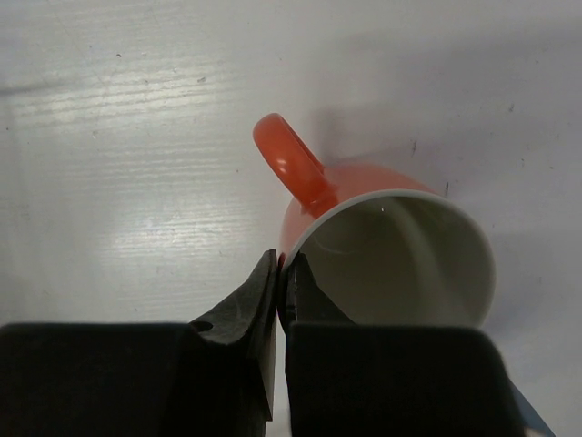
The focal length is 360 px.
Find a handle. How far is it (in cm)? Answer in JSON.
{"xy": [284, 150], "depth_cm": 12.5}
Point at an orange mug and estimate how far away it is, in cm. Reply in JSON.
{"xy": [395, 254], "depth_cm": 19.3}
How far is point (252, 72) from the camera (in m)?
0.207
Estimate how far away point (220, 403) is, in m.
0.049
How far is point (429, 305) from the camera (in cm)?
16.2
